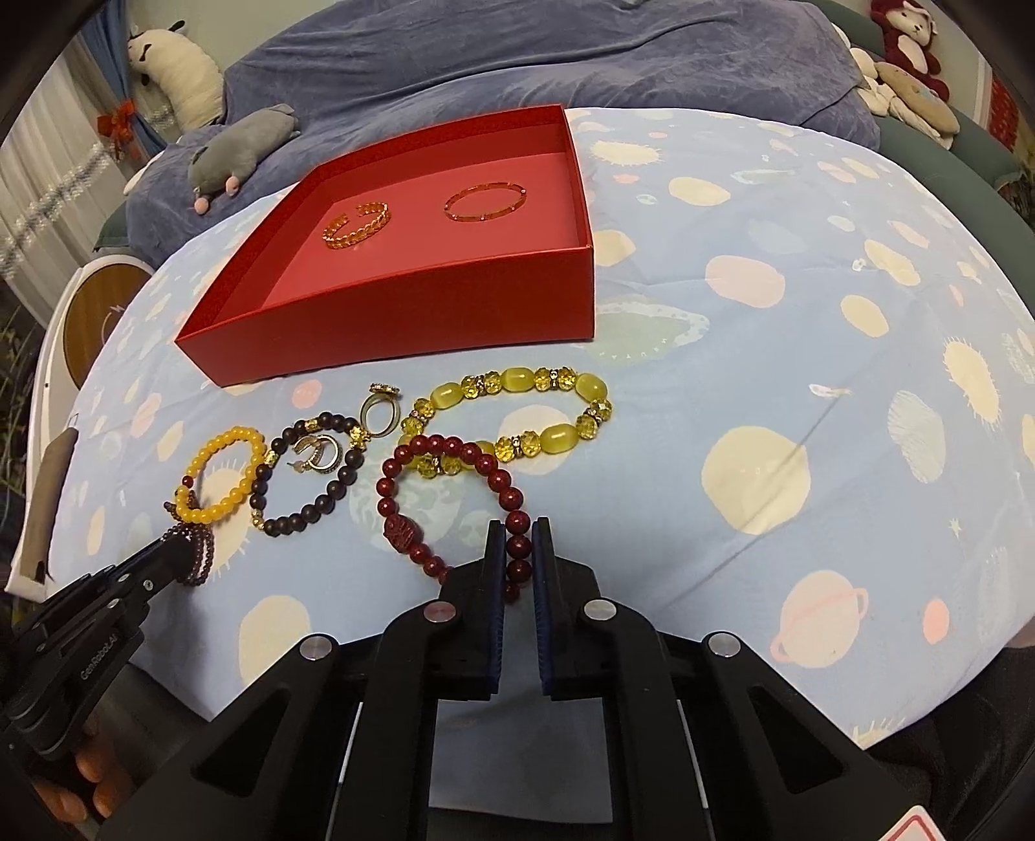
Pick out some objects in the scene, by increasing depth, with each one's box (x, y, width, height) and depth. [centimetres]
- yellow crystal bracelet: [399, 367, 214, 112], 15.0 cm
- red box: [176, 105, 418, 281], 15.4 cm
- gold bangle: [174, 426, 92, 99], 16.0 cm
- gold ring: [359, 384, 42, 54], 17.8 cm
- gold bangle: [322, 202, 69, 48], 26.3 cm

